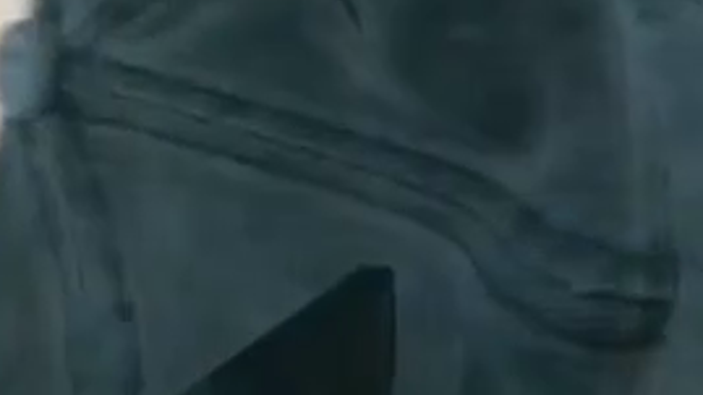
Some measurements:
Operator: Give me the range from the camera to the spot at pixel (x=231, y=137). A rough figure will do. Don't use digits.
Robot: One hundred forty-three millimetres
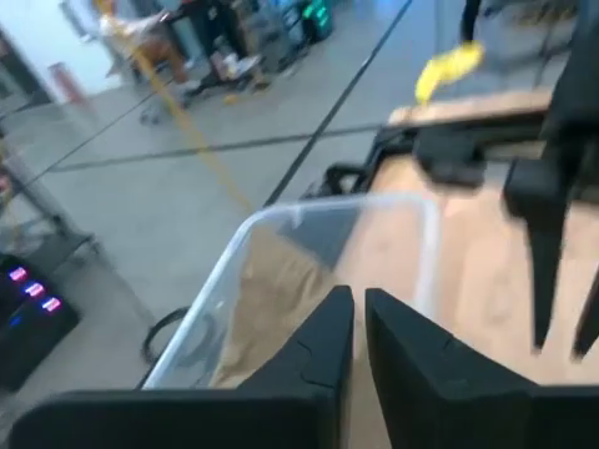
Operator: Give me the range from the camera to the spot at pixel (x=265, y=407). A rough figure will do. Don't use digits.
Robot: Thirty-five millimetres
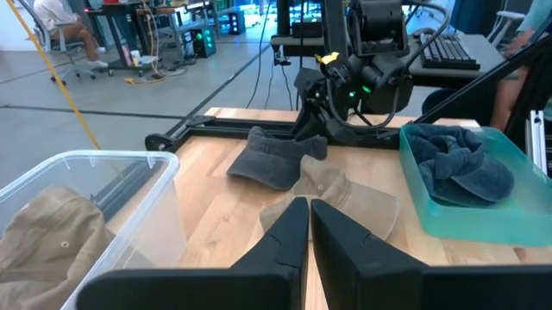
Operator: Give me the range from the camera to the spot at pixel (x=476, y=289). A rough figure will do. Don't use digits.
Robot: Thirty-five millimetres
